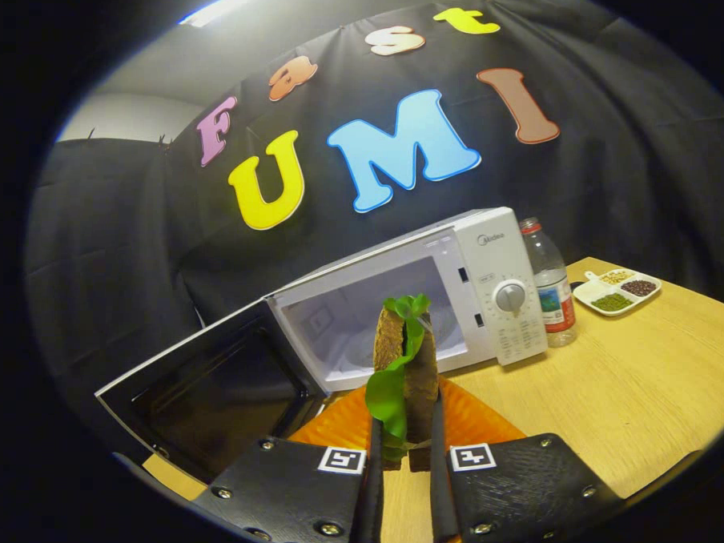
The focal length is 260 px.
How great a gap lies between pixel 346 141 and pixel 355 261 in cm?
47.8

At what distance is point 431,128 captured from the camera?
549 mm

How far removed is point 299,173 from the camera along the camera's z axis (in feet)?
2.282

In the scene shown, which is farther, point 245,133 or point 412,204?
point 245,133

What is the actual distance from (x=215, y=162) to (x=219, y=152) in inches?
1.96

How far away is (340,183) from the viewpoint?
2.171 ft

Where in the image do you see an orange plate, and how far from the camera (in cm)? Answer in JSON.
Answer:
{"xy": [477, 422], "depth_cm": 7.9}

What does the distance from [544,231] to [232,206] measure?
942 mm

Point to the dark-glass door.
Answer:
[207, 387]

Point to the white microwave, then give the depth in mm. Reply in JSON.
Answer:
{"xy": [496, 250], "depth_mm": 265}

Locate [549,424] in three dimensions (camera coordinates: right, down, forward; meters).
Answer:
(0.189, 0.190, 0.177)

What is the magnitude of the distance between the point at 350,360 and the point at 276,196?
57.1 centimetres

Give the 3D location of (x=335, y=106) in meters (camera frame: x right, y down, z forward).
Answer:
(-0.103, -0.553, 0.630)

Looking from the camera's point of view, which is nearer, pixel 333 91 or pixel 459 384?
pixel 459 384

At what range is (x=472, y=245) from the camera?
274 millimetres

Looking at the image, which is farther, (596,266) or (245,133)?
(245,133)

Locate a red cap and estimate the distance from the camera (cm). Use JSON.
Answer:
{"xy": [530, 227], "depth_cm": 28.3}

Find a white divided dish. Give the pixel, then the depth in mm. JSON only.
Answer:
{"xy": [616, 291], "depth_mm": 298}

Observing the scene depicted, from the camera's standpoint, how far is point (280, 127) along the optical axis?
0.709 metres

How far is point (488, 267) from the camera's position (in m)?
0.274

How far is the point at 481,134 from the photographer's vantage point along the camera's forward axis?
0.513m

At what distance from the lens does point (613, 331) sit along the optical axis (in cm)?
23.0
